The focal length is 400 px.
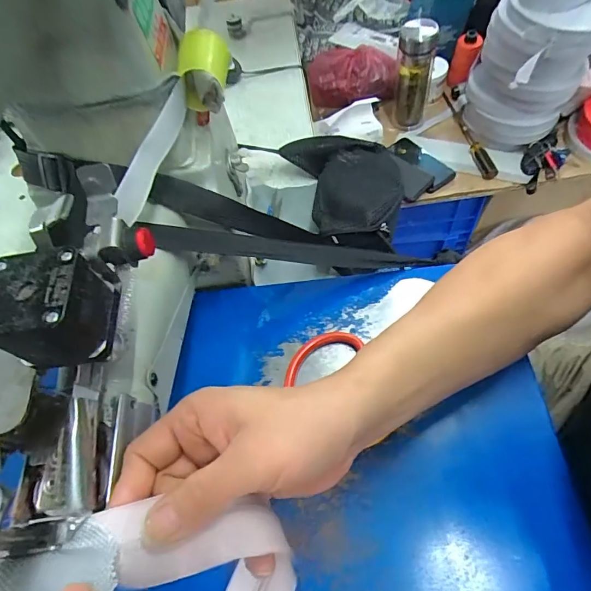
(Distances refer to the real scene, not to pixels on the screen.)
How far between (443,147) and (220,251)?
29.78 inches

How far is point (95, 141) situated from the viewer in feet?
1.03

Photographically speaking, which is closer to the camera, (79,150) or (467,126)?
(79,150)

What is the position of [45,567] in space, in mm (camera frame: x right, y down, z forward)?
(-118, 128, 188)

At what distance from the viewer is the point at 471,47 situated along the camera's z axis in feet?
3.12

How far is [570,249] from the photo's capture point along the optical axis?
277 mm

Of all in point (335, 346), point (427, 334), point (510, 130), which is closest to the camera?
point (427, 334)

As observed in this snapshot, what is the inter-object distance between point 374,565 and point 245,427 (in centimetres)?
18.1

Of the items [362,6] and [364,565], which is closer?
[364,565]

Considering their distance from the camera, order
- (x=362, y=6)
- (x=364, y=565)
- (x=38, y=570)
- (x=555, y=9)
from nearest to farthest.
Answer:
(x=38, y=570) < (x=364, y=565) < (x=555, y=9) < (x=362, y=6)

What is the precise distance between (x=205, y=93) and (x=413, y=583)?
0.41m

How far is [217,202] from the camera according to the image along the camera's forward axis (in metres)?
0.35

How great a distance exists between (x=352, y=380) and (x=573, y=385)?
13.91 inches

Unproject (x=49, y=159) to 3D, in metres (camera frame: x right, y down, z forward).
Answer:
(-0.198, -0.109, 0.321)

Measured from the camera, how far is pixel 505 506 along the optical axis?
1.034 ft

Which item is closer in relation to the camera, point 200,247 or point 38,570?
point 38,570

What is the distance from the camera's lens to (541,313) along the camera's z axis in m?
0.28

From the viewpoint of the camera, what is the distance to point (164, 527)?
0.650 feet

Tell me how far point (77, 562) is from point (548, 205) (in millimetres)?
1141

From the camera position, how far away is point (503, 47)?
0.73 metres

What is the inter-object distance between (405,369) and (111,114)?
10.87 inches

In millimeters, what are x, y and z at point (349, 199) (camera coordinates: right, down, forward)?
(62, -111, 463)

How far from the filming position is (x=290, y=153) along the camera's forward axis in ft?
1.73
